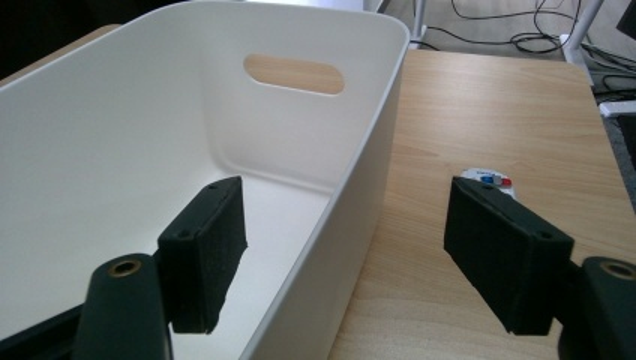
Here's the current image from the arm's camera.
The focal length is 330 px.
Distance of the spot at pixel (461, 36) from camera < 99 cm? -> no
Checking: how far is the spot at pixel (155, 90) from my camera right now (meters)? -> approx. 0.253 m
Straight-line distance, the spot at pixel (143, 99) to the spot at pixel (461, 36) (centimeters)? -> approx. 194.4 cm
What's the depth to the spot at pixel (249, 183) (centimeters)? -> approx. 30.7 cm
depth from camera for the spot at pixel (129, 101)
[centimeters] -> approx. 23.7 cm
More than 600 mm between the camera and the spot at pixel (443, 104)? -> no
